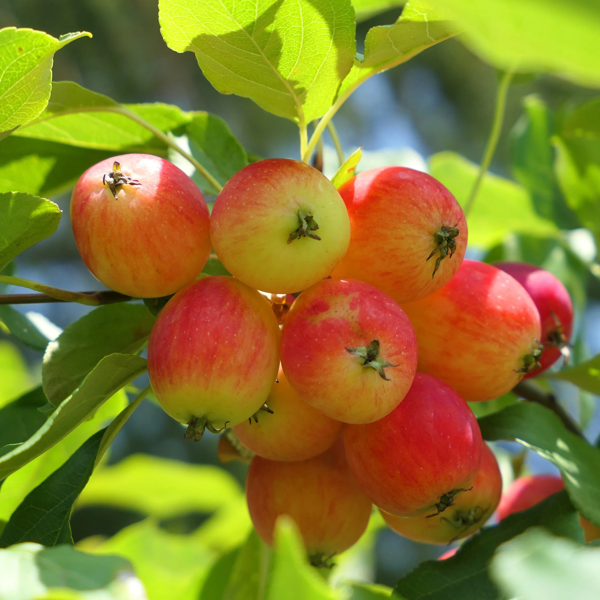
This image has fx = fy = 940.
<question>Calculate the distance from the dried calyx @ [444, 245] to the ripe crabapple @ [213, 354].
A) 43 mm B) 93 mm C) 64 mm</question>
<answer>C</answer>
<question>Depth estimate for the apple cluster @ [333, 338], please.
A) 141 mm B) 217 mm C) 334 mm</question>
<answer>B</answer>
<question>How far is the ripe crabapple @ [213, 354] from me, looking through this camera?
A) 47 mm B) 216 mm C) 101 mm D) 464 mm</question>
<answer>B</answer>
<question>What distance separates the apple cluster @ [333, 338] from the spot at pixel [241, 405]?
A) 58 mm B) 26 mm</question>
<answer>B</answer>
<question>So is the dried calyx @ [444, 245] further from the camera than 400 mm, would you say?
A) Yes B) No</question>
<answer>B</answer>
